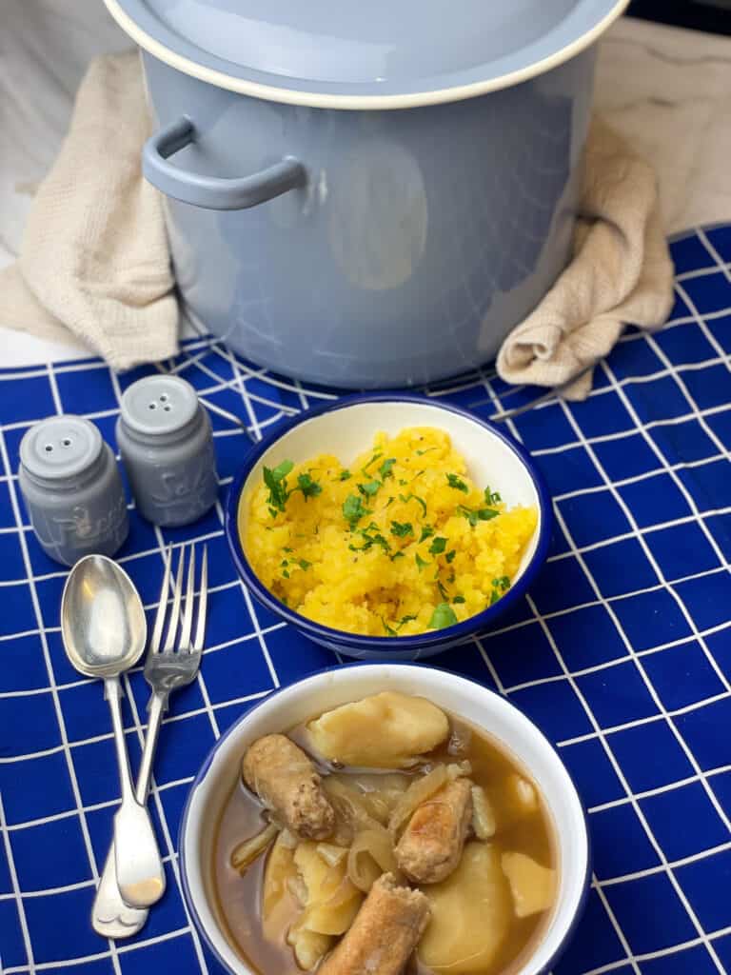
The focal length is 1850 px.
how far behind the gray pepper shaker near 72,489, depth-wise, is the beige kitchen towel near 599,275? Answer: Around 12.8 centimeters deeper.
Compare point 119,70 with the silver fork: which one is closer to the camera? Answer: The silver fork.
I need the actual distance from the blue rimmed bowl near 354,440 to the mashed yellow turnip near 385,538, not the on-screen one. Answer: It comes to 8.3 centimeters.
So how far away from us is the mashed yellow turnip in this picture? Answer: About 80.1 centimeters.
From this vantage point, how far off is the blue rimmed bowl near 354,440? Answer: Somewhere near 86.9 centimeters.
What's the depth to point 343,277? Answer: About 84.7 centimeters.
